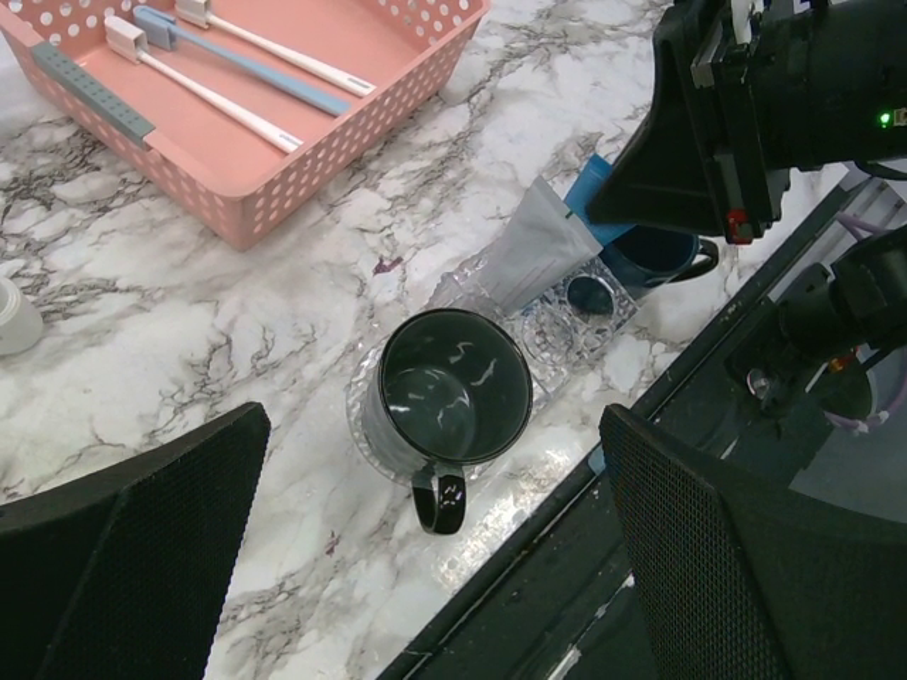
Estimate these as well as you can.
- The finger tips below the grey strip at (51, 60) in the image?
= Yes
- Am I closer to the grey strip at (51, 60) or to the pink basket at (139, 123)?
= pink basket
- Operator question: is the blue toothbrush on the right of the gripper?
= No
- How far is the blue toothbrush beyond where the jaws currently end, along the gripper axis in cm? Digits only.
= 36.7
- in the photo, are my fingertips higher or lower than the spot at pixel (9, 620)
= Higher
